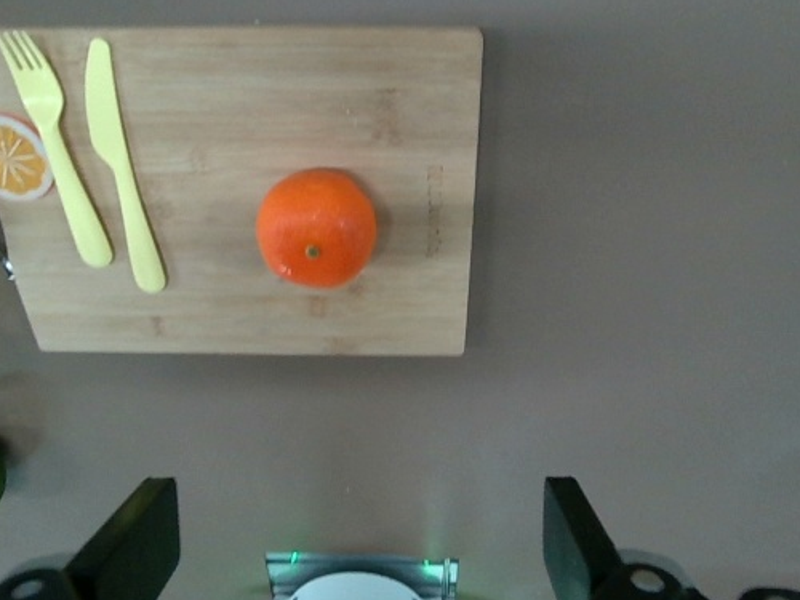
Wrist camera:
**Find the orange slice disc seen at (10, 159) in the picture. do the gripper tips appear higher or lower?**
lower

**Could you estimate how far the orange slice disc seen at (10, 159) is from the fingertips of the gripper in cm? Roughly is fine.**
36

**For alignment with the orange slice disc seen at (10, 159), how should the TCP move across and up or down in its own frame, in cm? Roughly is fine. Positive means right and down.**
(-24, -10)

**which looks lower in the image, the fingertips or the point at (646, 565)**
the point at (646, 565)

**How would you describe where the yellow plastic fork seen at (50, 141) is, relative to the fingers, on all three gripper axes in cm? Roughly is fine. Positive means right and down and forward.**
(-21, -11, 24)

